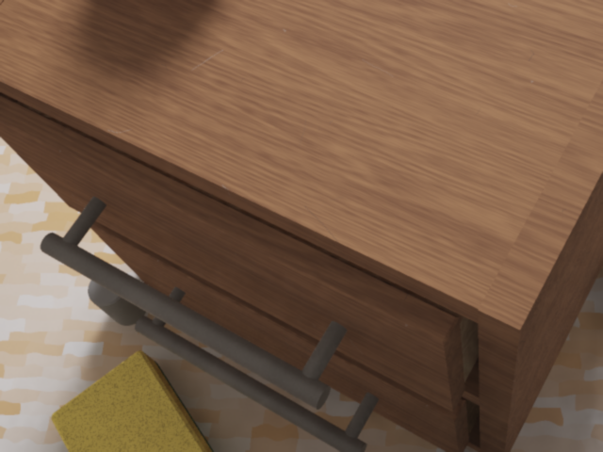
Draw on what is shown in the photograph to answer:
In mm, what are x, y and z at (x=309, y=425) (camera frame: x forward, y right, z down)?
(455, 4, 110)

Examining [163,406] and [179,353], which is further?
[163,406]

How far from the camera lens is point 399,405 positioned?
439mm

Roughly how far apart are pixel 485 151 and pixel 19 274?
0.43 meters

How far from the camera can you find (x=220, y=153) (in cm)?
32.0

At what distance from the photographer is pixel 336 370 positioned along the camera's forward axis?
1.486 ft

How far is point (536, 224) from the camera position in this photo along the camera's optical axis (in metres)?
0.28

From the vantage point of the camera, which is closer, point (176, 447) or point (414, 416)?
point (414, 416)

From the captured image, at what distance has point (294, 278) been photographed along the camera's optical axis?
323mm

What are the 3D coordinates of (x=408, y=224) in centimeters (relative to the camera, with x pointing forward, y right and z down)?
(29.1, 3.8, -0.1)

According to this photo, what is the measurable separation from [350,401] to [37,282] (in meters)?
0.26

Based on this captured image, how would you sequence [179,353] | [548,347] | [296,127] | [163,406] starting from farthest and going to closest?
[163,406]
[179,353]
[548,347]
[296,127]

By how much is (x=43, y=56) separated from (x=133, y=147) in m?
0.07

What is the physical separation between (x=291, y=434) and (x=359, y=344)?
0.621 feet

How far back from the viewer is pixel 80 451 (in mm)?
521

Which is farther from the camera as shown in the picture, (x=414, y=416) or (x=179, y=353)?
(x=179, y=353)

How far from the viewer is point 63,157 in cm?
36.4

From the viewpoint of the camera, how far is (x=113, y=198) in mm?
381

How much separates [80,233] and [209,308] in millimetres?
134

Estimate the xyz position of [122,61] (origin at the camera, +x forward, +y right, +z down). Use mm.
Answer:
(350, -77, -70)

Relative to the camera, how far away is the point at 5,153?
676mm

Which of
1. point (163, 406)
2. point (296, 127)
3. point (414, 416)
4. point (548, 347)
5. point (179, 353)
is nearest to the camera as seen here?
point (296, 127)

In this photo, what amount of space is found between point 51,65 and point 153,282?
0.22 m
